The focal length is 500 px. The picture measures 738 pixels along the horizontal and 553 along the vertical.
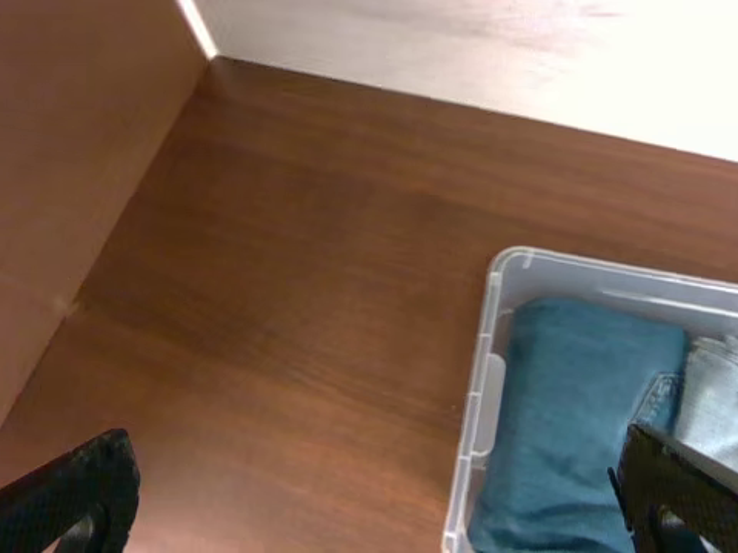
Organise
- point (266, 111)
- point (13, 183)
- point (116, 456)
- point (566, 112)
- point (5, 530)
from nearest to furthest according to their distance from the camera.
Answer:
point (5, 530) < point (116, 456) < point (13, 183) < point (566, 112) < point (266, 111)

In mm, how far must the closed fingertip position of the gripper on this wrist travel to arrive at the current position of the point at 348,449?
461

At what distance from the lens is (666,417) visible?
43.4cm

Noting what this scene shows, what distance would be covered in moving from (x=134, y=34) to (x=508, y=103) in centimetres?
47.6

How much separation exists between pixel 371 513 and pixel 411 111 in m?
0.504

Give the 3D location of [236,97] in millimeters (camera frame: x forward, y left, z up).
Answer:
(734, 193, 261)

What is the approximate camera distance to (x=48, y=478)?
7.4cm

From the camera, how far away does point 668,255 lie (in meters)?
0.562

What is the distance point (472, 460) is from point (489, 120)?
0.439 metres

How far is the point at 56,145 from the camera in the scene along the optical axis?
0.557 meters

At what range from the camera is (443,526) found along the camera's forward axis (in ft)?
1.616

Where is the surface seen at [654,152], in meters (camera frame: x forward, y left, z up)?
(0.612, -0.358, 0.156)

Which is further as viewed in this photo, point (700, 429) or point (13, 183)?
point (13, 183)

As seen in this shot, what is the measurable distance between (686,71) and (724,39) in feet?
0.154

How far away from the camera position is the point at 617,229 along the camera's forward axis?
1.911ft

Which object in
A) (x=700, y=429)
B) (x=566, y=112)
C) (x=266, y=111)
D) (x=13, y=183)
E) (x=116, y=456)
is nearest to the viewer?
(x=116, y=456)

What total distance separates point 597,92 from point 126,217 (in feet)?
2.033

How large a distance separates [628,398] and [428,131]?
41.1 centimetres

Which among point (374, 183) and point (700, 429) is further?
point (374, 183)

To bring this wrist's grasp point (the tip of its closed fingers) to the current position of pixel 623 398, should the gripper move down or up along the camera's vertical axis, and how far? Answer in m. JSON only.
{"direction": "down", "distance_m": 0.076}

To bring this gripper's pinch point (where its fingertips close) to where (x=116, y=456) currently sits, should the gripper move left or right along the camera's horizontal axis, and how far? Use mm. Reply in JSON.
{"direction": "left", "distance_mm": 47}

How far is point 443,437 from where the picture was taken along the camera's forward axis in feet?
1.715

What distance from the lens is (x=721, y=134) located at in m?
0.568

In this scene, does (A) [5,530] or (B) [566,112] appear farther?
(B) [566,112]

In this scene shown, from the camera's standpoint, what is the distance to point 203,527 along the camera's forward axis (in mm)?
521

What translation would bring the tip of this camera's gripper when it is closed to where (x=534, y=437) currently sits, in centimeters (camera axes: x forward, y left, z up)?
(33.6, -14.3, -10.7)

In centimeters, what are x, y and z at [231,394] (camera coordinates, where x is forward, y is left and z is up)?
(57.0, 15.5, -13.3)
